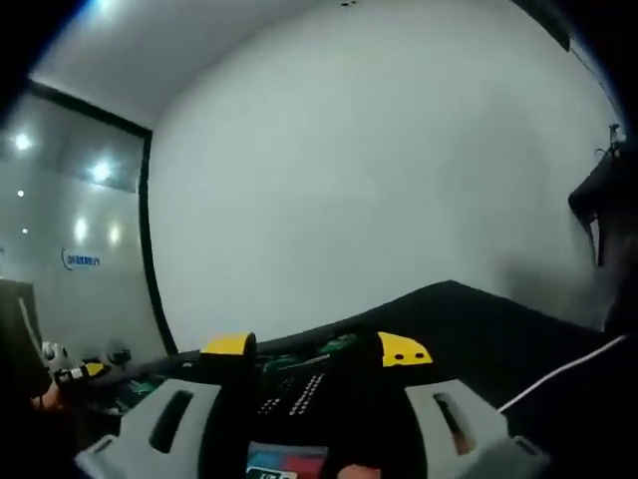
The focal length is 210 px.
How much larger is the depth of the spot at pixel (x=329, y=83) than that of the spot at pixel (x=414, y=83)?
a: 23.2 centimetres b: 10.7 centimetres
Answer: b
delta depth the spot at pixel (x=254, y=228) vs the spot at pixel (x=363, y=167)?
a: 5.3 centimetres b: 19.9 centimetres c: 10.3 centimetres
Answer: c
Quick one: depth of the spot at pixel (x=255, y=134)?
a: 74.3 centimetres b: 511.3 centimetres c: 141.3 centimetres d: 268.8 centimetres
Answer: a
